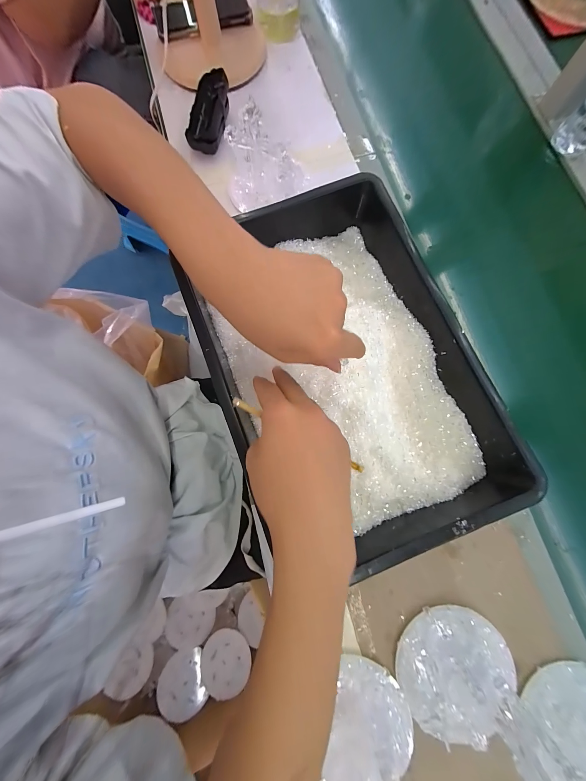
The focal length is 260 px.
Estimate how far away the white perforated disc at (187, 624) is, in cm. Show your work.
Opposite edges: (190, 595), (190, 647)
True size ≈ 14.5 cm
Apparent size = 647 - 595 = 52 px
Depth = focal length · true size / apparent size = 260 · 14.5 / 52 = 72.5 cm
